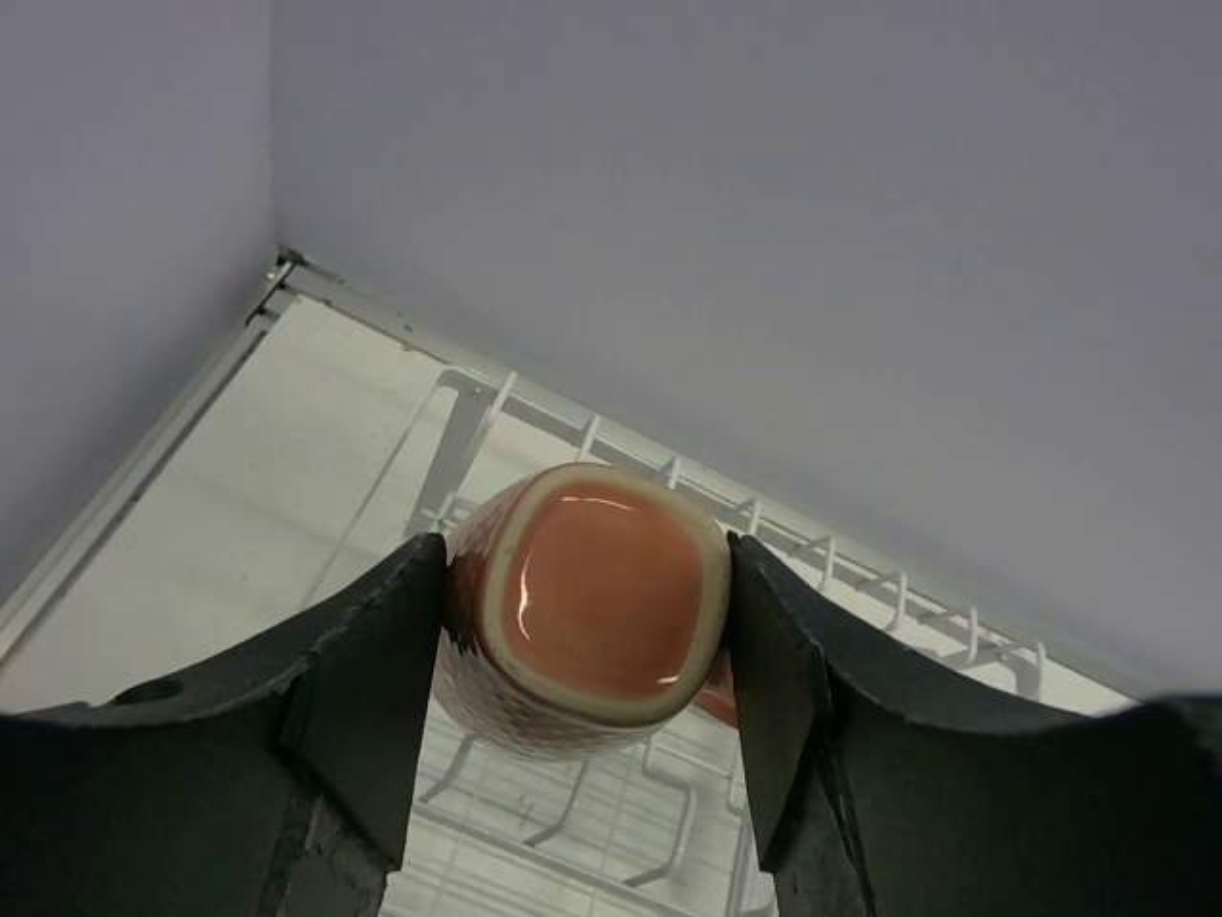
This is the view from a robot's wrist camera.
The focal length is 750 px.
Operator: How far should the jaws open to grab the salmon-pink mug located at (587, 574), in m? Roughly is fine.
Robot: I'd put it at 0.05 m.
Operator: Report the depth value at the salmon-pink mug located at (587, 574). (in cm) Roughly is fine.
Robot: Looks like 13 cm.
